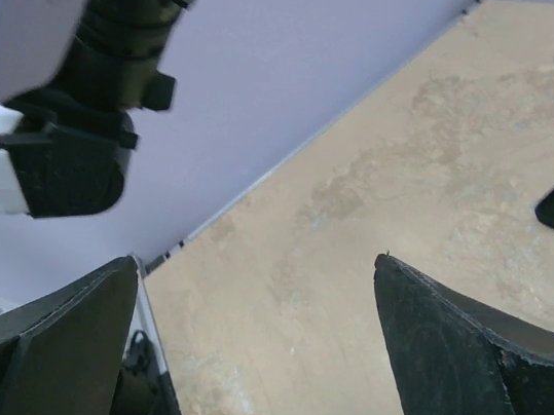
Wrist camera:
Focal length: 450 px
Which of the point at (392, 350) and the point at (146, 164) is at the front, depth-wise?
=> the point at (392, 350)
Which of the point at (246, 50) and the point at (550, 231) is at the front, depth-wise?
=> the point at (550, 231)
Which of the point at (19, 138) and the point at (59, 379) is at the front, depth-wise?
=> the point at (59, 379)
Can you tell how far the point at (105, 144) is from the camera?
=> 10.2 inches
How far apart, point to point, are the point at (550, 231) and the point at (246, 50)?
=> 18.0 inches
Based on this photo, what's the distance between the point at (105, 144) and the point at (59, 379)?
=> 7.5 inches
